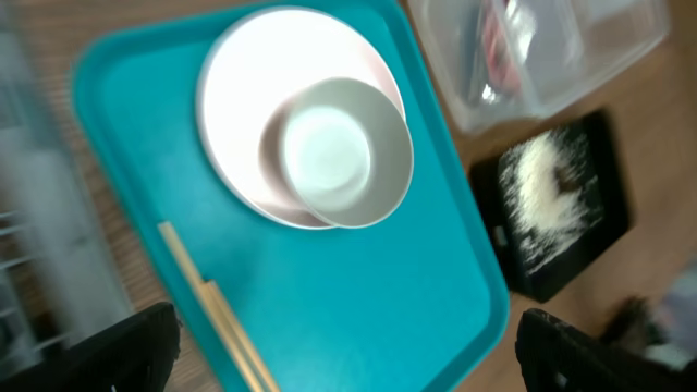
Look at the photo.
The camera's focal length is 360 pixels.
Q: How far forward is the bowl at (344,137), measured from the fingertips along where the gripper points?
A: Roughly 24.7 centimetres
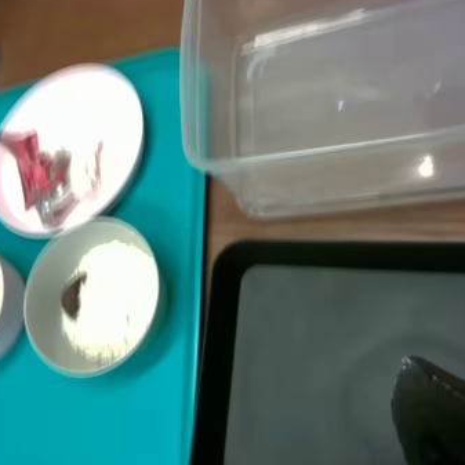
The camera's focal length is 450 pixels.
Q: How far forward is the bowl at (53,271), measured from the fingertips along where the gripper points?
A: Roughly 25.4 centimetres
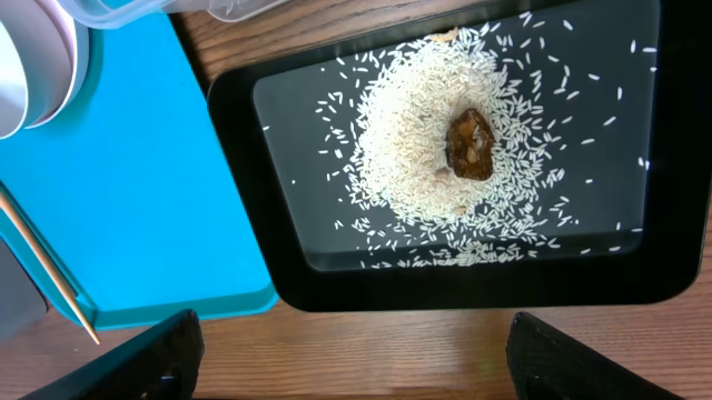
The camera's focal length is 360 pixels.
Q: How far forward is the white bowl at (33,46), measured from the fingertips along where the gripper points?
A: Roughly 18.8 centimetres
